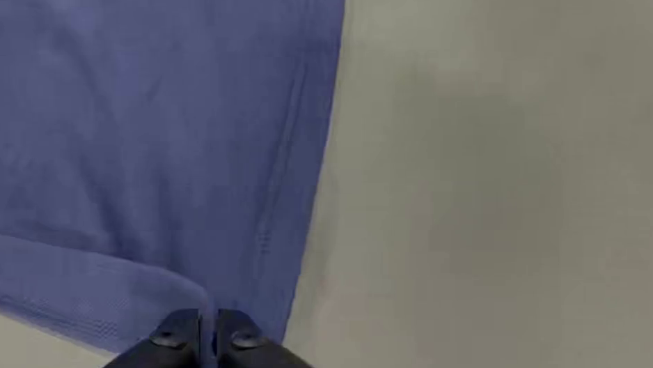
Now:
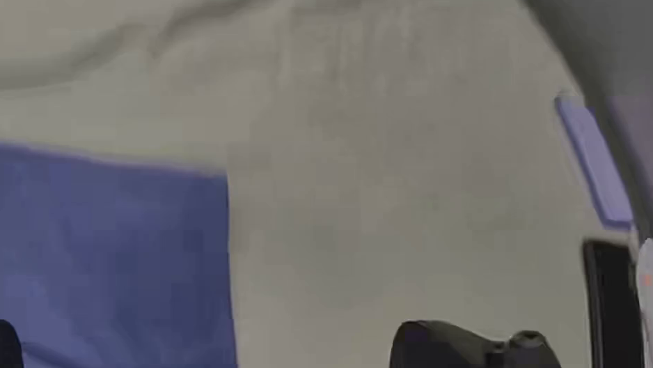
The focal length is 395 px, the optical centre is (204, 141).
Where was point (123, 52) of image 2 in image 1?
out of view
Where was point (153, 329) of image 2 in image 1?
[256, 220]
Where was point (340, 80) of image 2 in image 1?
out of view
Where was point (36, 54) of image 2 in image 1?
out of view
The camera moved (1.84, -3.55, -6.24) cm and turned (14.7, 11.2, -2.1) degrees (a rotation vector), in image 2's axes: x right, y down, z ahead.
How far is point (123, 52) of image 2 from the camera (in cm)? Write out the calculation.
In image 1: out of view, so can't triangulate
Depth ≈ 31.9 cm
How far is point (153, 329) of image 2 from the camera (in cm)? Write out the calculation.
In image 1: (256, 220)
Lens distortion: too large to triangulate
Depth ≈ 21.2 cm
